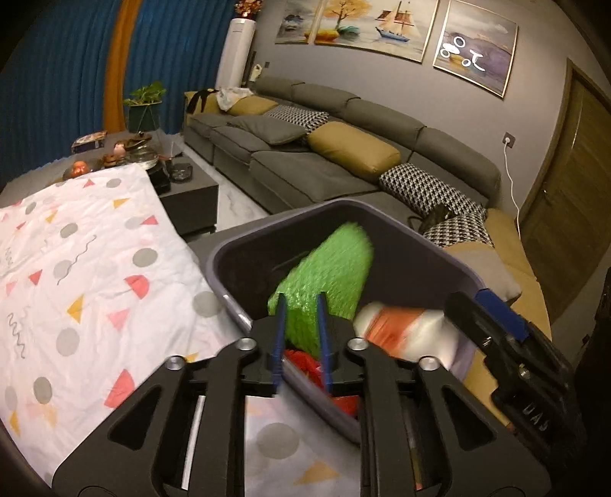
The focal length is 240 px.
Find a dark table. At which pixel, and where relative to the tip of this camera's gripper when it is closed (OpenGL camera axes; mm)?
(191, 207), offset (-436, 178, -700)

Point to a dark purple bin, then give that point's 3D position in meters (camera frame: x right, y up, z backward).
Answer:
[382,218], at (0.103, 0.033, -0.289)

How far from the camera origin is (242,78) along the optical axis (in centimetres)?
245.1

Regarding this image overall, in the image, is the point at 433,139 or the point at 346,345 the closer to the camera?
the point at 346,345

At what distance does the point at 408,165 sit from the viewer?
129.3 cm

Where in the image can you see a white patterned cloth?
[76, 275]

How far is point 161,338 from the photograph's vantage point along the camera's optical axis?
157mm

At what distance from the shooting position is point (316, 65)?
1.834m

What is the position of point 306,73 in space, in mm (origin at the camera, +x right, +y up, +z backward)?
(34, 1764, -1948)

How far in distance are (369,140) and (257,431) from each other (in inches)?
61.92

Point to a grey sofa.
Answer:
(305, 175)

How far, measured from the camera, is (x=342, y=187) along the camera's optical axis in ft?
3.875

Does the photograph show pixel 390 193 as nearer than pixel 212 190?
No

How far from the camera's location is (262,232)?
229 mm

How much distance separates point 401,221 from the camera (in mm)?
1035

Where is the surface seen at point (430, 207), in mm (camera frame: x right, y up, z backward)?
(669, 191, -1077)

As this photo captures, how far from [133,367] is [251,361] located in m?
0.140

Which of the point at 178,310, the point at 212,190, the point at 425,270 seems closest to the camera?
the point at 178,310

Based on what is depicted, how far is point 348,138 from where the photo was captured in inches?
56.48

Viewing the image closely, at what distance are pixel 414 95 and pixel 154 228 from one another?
74.37 inches

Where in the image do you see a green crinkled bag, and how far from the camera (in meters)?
(328,275), 0.140 meters

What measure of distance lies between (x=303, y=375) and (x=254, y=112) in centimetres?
220.1
